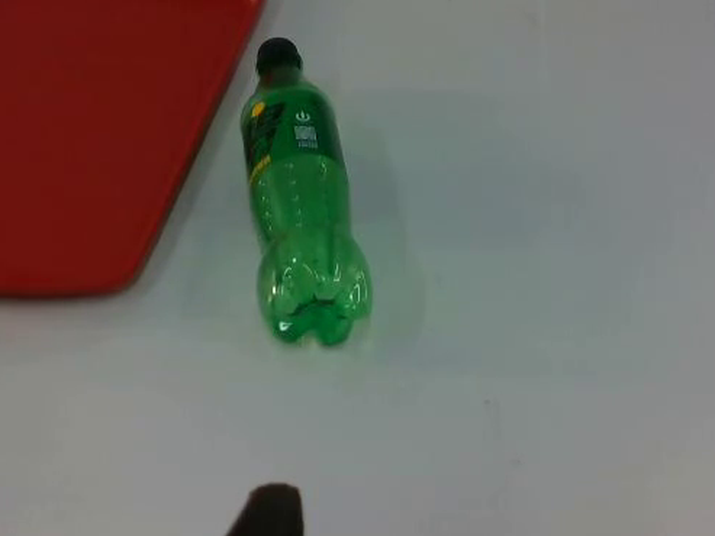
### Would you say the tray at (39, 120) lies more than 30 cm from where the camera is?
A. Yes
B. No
A.

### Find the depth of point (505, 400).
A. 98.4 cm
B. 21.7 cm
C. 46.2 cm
C.

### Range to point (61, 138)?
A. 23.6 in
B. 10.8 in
A.

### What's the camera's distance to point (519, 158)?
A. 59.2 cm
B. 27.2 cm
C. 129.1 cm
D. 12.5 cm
A.

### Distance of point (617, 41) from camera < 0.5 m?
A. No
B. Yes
A.

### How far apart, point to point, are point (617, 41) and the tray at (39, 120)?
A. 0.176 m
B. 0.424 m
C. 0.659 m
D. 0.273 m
B.

